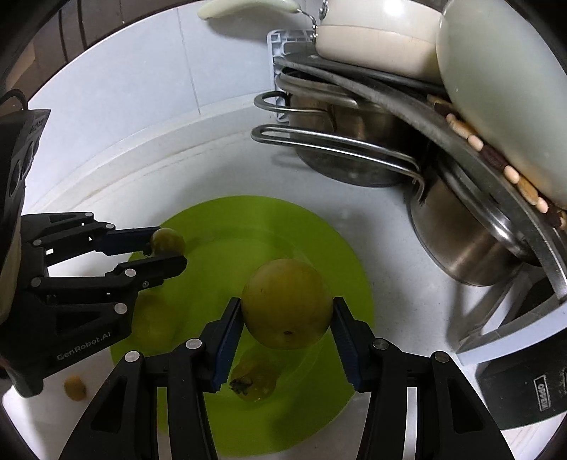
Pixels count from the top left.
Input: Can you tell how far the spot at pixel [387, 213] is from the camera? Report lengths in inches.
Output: 8.5
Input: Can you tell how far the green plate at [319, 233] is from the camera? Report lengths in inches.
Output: 7.1
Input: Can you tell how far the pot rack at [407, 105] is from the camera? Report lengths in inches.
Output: 4.0
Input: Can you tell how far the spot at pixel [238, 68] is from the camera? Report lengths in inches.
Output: 9.7
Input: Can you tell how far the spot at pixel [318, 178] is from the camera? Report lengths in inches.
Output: 9.8
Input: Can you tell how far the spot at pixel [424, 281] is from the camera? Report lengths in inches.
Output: 6.7
